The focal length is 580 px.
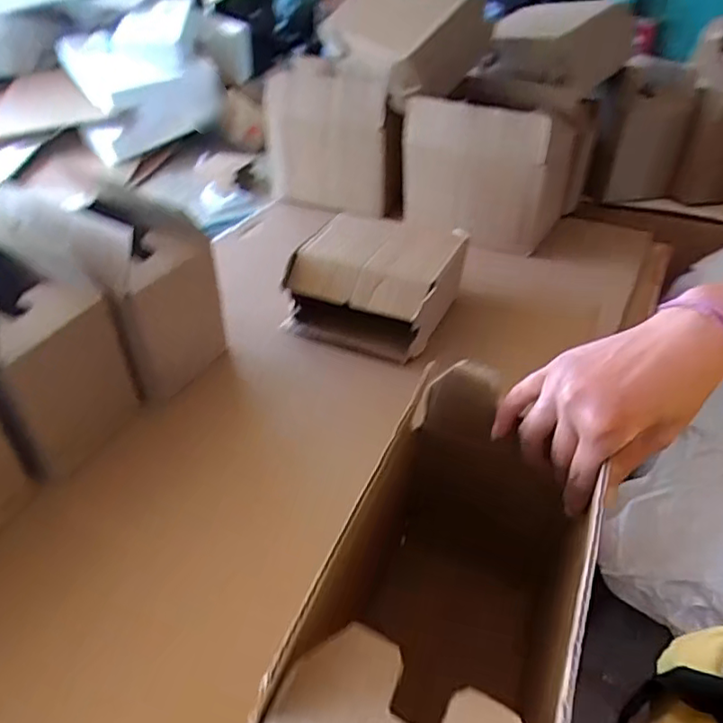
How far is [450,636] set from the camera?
480 millimetres

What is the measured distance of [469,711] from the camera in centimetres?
25.9

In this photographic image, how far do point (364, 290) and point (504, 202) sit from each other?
15.47 inches

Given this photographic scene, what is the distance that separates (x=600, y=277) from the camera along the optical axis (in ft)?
3.181

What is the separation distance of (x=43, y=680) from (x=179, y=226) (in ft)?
1.657

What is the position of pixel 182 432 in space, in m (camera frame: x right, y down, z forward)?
(-0.216, 0.086, 0.701)

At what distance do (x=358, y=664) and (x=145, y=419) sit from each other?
1.557ft

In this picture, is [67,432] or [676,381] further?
[67,432]

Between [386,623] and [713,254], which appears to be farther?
[713,254]

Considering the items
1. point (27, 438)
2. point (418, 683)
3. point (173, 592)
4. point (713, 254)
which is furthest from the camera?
point (713, 254)

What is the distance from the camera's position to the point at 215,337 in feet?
2.394

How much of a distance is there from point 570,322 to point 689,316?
25.32 inches

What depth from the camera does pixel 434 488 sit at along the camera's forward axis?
1.577ft

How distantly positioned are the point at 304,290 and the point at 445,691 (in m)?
0.486

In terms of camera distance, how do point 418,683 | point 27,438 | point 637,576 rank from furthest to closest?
1. point 637,576
2. point 27,438
3. point 418,683

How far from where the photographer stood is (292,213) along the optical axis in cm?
103.8

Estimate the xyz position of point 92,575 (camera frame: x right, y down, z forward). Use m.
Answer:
(-0.296, 0.235, 0.638)

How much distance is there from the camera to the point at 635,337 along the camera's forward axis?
339 mm

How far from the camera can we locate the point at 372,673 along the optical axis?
273 millimetres

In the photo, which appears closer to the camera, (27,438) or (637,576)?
(27,438)

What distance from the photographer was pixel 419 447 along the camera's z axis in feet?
1.482

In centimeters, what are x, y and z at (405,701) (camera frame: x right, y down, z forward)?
(3.6, 27.8, 47.4)

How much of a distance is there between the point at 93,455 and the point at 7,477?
9.3 centimetres
